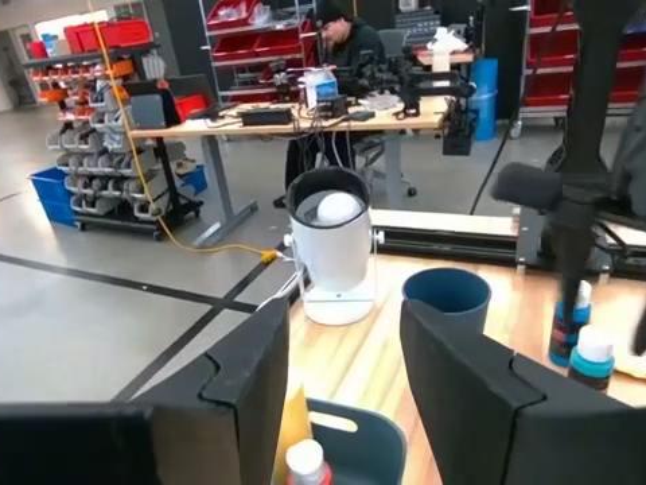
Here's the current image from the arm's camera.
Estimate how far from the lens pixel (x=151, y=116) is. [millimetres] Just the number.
2467

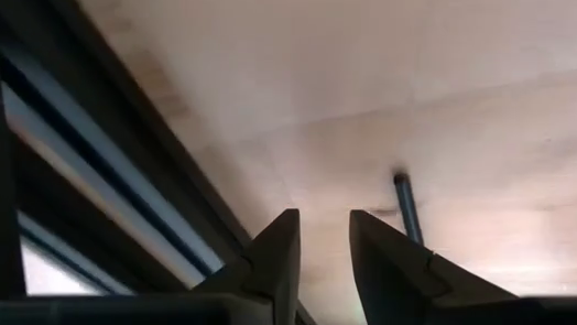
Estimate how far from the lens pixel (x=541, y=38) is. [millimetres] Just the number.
76

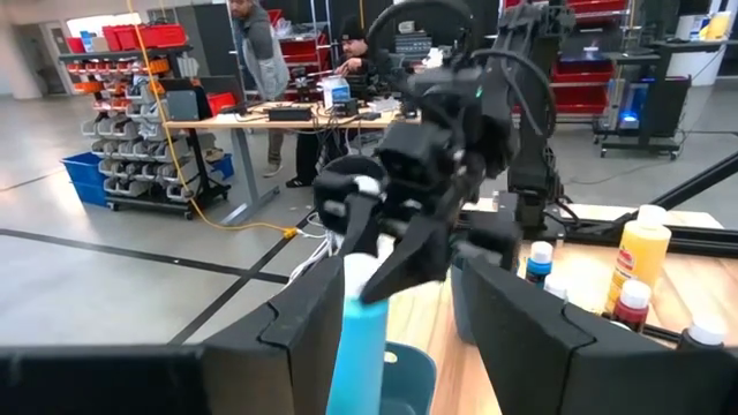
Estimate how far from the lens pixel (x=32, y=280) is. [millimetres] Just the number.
2216

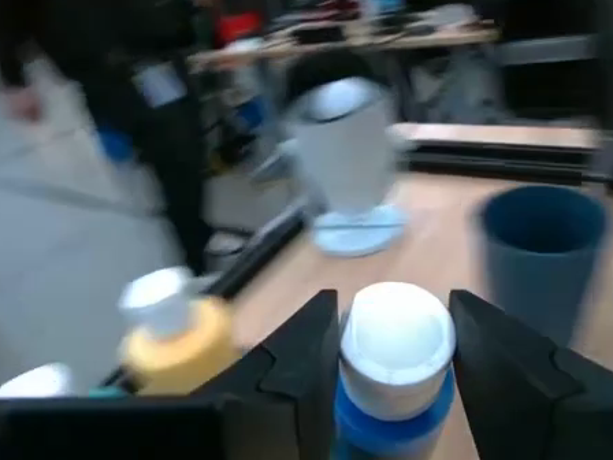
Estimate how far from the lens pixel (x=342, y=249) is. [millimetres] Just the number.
481

